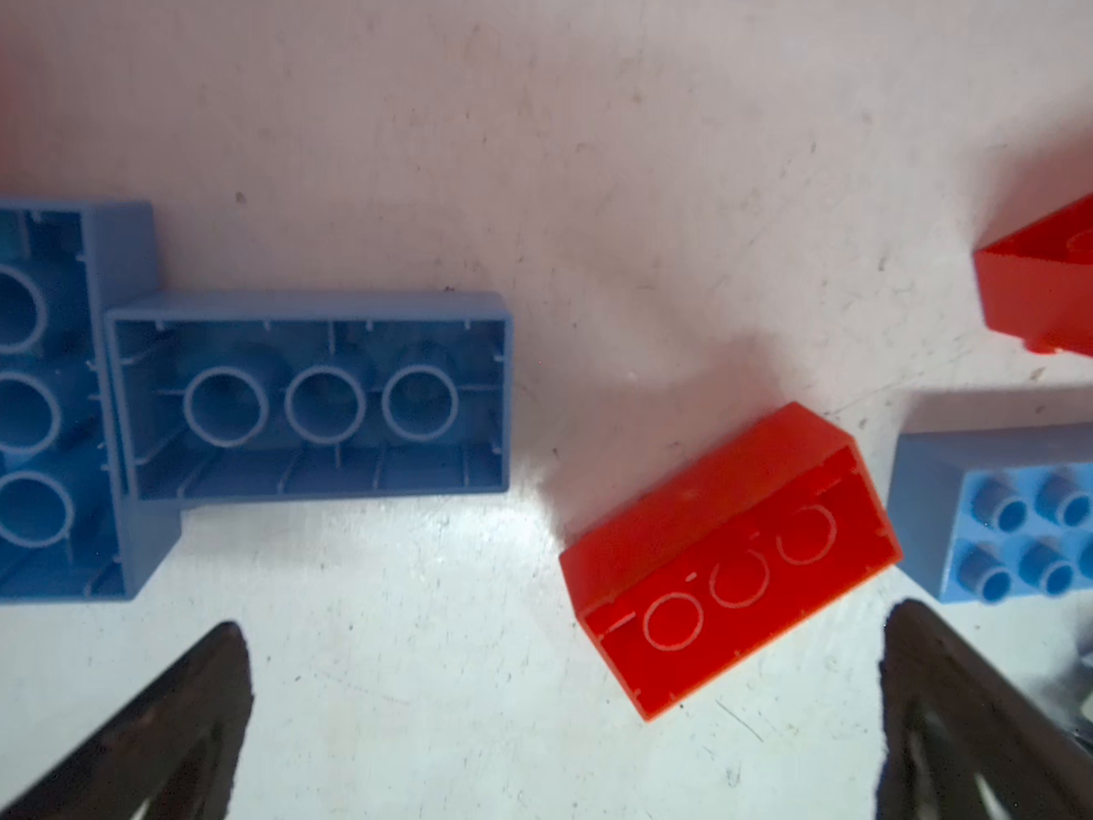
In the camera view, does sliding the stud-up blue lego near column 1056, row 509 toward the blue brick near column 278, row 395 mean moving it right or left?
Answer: left
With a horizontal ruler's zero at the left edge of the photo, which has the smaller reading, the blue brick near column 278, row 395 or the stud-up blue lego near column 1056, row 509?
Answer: the blue brick
